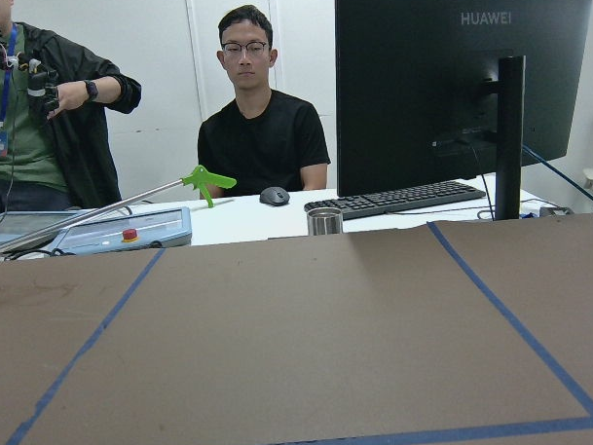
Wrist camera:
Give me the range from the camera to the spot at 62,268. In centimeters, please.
63.3 cm
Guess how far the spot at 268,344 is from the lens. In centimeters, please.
41.0 cm
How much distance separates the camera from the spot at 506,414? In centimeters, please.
30.3 cm
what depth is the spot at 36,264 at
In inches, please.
25.9 in
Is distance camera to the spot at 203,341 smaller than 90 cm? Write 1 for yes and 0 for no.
1
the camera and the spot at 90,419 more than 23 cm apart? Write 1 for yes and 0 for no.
1
